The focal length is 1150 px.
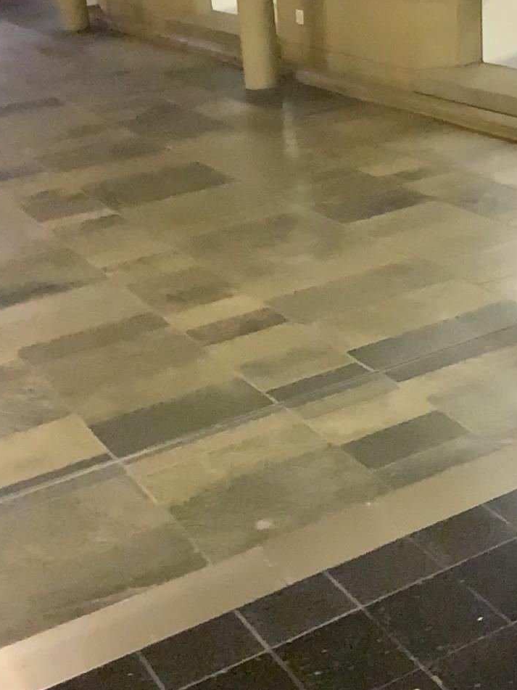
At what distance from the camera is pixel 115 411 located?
3099mm

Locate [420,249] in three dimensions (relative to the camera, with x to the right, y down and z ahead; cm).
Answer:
(57, -34, 401)

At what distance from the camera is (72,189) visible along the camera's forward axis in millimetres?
4993

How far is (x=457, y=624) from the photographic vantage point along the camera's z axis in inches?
85.0

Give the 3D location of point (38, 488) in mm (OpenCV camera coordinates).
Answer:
(-515, 334, 2775)

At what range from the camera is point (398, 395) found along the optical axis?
3011 mm

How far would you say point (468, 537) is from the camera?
7.90 ft

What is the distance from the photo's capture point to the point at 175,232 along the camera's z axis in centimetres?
440

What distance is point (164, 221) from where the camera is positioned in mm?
4520

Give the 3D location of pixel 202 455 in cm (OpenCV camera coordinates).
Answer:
(-14, 27, 283)

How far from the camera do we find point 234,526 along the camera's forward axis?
2538 millimetres

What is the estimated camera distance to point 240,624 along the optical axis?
223 centimetres
